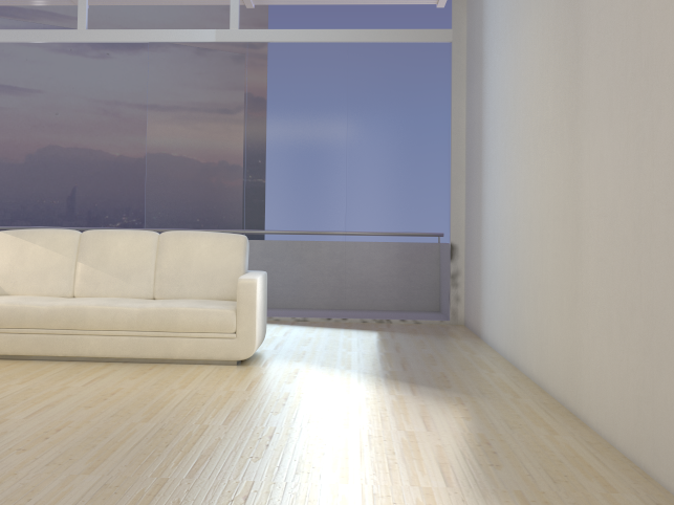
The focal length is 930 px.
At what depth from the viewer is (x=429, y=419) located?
14.3ft

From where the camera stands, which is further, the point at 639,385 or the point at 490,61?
the point at 490,61

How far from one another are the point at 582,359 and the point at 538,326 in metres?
1.03

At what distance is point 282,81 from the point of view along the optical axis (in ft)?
29.8

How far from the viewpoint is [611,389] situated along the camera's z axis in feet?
12.9

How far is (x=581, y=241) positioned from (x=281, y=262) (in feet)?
16.3

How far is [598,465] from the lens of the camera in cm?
358

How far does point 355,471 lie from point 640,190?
4.86 feet

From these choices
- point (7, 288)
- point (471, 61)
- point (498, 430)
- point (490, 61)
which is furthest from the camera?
point (471, 61)

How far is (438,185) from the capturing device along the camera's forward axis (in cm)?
907

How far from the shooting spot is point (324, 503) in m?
2.98

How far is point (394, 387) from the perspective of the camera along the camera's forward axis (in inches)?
208

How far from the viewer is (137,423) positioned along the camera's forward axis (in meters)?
4.11

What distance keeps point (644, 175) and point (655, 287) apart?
16.8 inches

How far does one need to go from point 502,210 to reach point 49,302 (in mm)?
3222

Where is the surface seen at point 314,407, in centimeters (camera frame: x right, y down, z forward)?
(-11, 76, 461)

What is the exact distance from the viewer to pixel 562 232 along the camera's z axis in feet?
15.9

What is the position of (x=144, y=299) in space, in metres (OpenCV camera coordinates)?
(-1.35, 0.33, 6.48)

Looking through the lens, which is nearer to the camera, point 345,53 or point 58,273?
point 58,273

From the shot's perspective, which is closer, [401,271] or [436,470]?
[436,470]

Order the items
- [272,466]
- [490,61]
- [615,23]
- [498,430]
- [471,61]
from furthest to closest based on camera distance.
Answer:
[471,61] → [490,61] → [498,430] → [615,23] → [272,466]

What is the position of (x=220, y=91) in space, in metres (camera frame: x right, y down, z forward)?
(-1.15, -1.59, 9.09)

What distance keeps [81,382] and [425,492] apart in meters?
2.65
